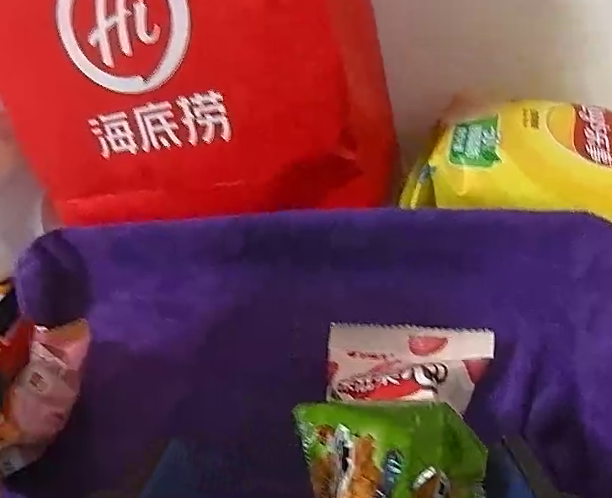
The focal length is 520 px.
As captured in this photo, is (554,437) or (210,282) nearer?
(554,437)

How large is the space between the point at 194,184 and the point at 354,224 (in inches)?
3.89

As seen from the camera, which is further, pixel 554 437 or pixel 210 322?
pixel 210 322

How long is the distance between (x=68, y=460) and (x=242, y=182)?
0.168m

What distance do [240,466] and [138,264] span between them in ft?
0.504

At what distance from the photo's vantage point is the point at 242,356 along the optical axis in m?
0.238

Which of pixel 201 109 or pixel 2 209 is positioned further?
pixel 2 209

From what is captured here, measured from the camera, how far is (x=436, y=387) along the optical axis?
0.173m

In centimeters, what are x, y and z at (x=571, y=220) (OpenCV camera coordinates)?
(12.1, -1.6, 21.7)

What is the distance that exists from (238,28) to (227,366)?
159 mm

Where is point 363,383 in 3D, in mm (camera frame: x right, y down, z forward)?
(21, 49, 186)

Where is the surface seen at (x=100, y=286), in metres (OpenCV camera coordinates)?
(-0.128, 0.021, 0.307)

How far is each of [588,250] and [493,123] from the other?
4.07 inches

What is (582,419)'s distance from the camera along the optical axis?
0.152 metres

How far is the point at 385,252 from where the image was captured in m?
0.249

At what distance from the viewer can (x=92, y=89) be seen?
0.273 meters

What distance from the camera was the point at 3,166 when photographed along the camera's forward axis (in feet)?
1.105

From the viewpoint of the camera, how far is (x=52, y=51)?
0.263m

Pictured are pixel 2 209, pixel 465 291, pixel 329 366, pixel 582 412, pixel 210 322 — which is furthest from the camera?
pixel 2 209

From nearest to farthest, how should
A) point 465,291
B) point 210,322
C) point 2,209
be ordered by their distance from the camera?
1. point 465,291
2. point 210,322
3. point 2,209

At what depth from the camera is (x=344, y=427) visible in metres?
0.110

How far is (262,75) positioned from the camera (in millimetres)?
242

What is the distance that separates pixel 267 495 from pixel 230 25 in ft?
0.673
